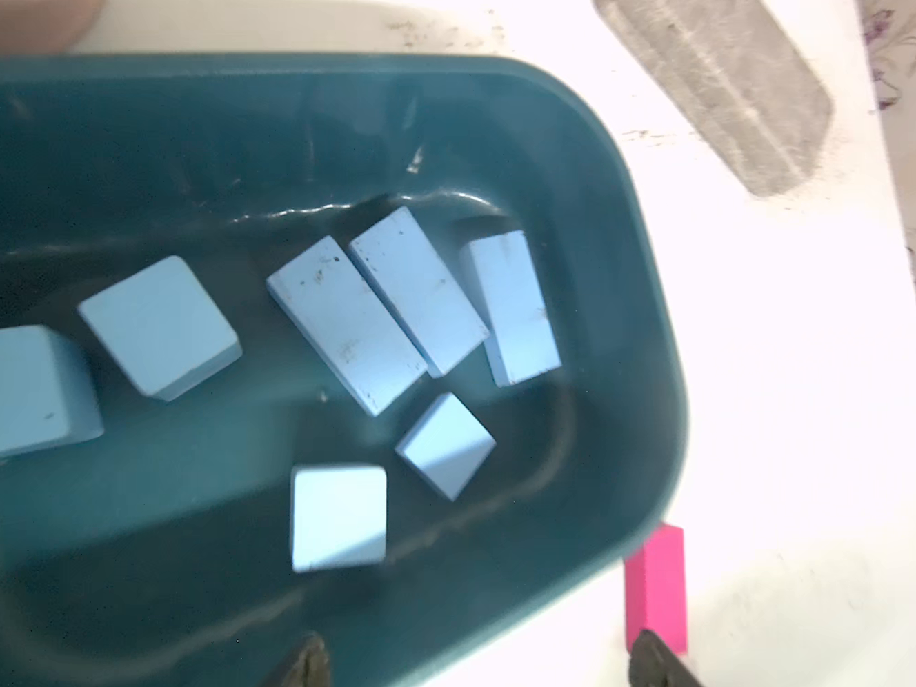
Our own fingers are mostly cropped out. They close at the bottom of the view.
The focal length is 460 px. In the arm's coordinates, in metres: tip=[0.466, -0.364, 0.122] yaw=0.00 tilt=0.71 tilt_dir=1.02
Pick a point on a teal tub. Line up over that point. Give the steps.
Teal tub: pixel (43, 167)
Spot straight below the gripper: (380, 556)
Error right in the picture ≈ -0.101 m
Error up in the picture ≈ 0.111 m
Picture right, in the arm's axes = (cos(yaw), sin(yaw)) = (cos(0.00), sin(0.00)) = (1.000, 0.000)
Picture up, in the arm's axes = (-sin(yaw), cos(yaw)) = (0.000, 1.000)
Move = error right × picture right + error up × picture up = -0.101 × (1.000, 0.000) + 0.111 × (0.000, 1.000) = (-0.101, 0.111) m
Target = tip + move = (0.466, -0.364) + (-0.101, 0.111) = (0.365, -0.253) m
Distance to move = √((-0.101)² + 0.111²) = 0.150 m
Lined up to begin with (within 0.02 m)? 0.150 ≥ 0.02, so no
